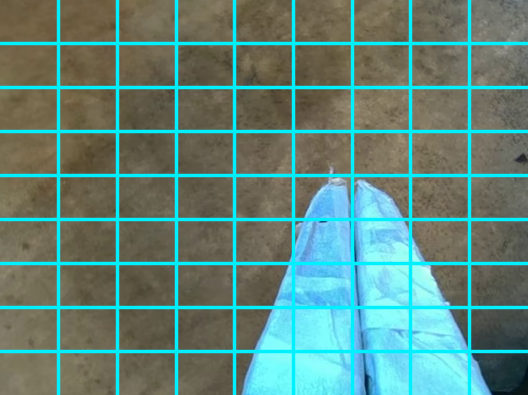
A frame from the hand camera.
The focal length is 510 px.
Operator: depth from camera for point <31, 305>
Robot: The camera is 59.2 cm from point <31, 305>.
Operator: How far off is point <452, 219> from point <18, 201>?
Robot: Close to 48.6 cm.
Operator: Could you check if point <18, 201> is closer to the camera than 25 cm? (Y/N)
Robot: N.
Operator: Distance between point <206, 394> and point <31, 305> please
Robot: Estimated: 22.4 cm.
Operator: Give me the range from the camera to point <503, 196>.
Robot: 55.6 cm from the camera.
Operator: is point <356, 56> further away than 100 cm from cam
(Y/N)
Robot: N.
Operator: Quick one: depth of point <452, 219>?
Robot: Estimated at 56.1 cm.
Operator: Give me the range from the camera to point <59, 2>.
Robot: Roughly 56.6 cm from the viewpoint.
